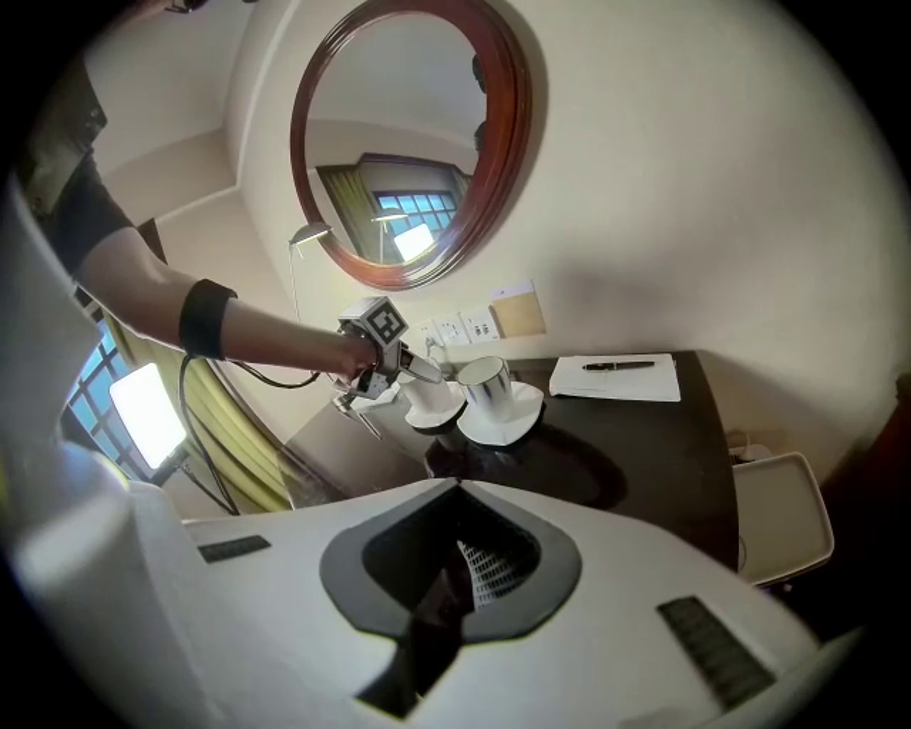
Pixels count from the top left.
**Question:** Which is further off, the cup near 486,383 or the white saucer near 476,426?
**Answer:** the white saucer

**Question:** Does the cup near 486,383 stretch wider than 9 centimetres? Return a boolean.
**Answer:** false

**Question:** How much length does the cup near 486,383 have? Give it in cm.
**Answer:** 10.0 centimetres

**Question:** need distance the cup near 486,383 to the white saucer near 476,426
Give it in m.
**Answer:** 0.106 metres

